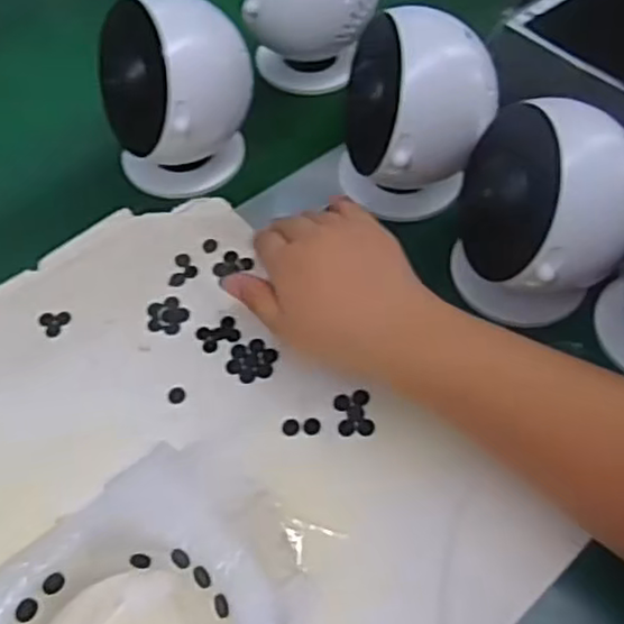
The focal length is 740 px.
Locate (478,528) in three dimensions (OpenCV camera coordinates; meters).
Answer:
(0.086, 0.111, 0.377)

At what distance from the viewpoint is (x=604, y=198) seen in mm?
382

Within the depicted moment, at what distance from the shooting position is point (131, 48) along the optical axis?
46.9 cm

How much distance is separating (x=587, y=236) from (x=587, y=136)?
52 millimetres

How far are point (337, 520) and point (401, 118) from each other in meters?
0.23

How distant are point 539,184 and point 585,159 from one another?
26 mm

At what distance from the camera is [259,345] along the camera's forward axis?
0.45 metres

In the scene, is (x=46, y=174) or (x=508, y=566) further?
(x=46, y=174)

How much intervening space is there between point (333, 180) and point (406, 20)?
129 millimetres

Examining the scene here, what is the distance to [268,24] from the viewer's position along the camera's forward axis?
0.53 metres

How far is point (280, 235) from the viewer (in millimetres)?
420

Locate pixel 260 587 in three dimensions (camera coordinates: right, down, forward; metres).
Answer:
(-0.023, 0.125, 0.338)

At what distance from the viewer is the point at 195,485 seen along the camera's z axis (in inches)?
14.94

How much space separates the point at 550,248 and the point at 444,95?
119 mm

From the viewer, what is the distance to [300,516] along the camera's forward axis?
384mm

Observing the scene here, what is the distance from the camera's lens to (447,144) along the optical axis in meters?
0.44

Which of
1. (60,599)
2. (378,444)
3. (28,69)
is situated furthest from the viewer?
(28,69)

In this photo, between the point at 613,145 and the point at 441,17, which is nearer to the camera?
the point at 613,145

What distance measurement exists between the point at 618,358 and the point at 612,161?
0.12 meters

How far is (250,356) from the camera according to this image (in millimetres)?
445

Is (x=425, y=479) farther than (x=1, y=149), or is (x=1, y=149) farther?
(x=1, y=149)

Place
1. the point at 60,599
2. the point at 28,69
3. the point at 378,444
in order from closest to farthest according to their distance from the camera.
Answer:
1. the point at 60,599
2. the point at 378,444
3. the point at 28,69

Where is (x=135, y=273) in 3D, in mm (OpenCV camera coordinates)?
(-113, -25, 479)
